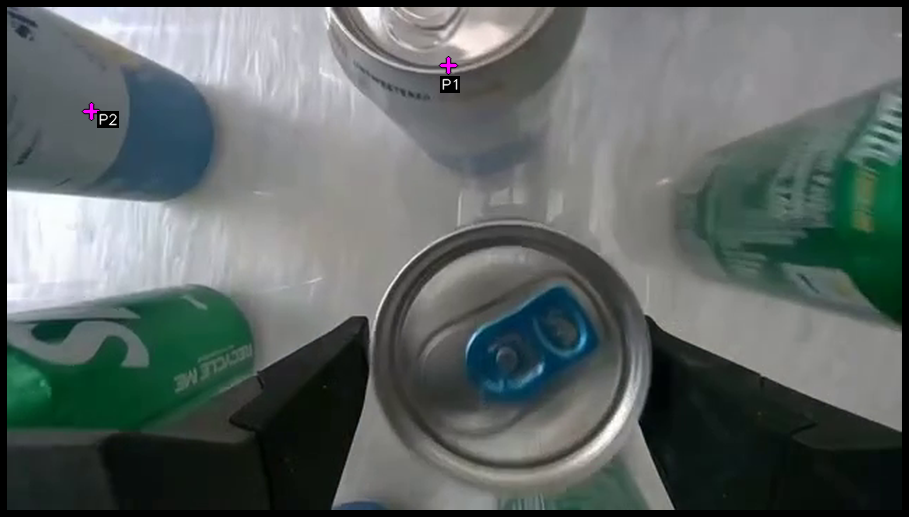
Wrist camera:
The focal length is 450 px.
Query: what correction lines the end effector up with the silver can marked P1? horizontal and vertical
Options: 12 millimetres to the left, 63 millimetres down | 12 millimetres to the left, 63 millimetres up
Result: 12 millimetres to the left, 63 millimetres up
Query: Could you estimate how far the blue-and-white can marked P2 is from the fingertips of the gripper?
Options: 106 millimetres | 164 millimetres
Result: 164 millimetres
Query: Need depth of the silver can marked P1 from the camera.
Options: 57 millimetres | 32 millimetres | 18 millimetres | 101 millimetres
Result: 101 millimetres
